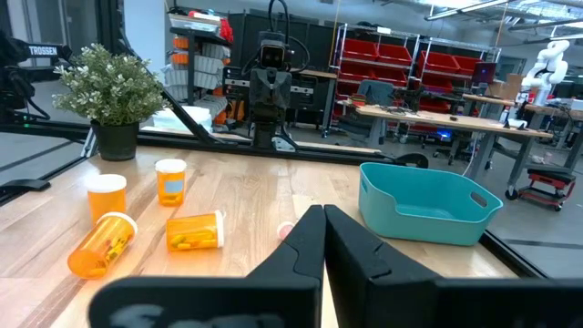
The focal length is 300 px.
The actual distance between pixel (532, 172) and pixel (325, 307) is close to 3.74 meters.
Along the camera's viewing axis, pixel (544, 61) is 2.78 meters out.
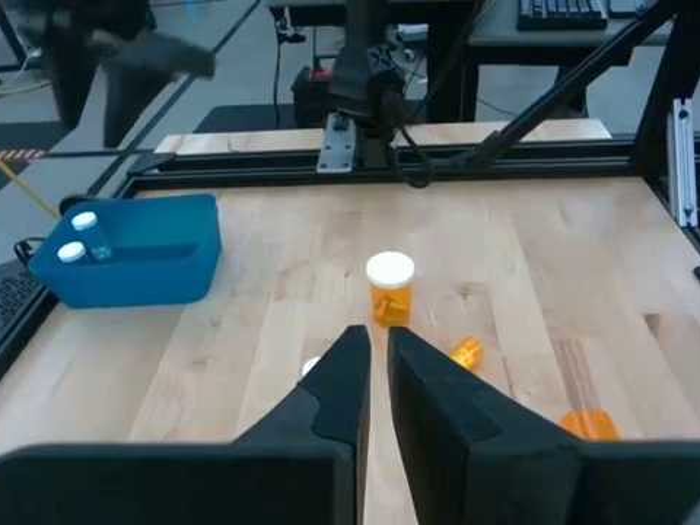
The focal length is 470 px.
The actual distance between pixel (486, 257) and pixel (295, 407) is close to 0.50 meters.
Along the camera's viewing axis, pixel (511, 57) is 0.92 meters out.
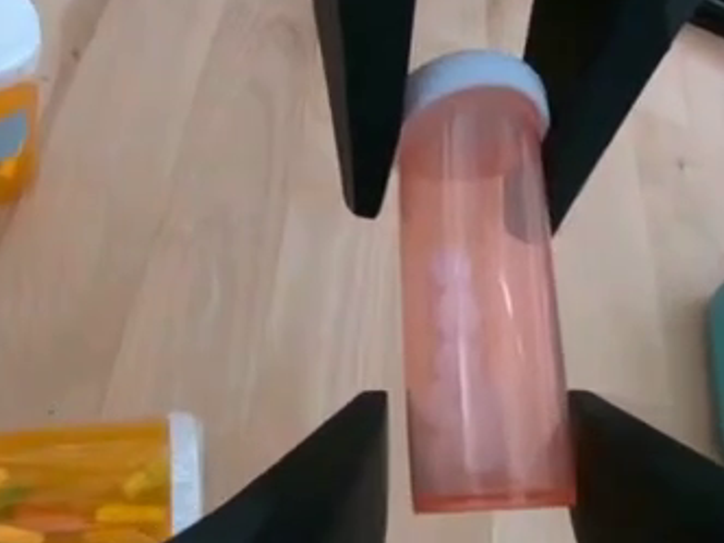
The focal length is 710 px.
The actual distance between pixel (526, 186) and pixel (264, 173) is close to 0.21 meters.
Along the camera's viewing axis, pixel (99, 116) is 0.29 meters out.
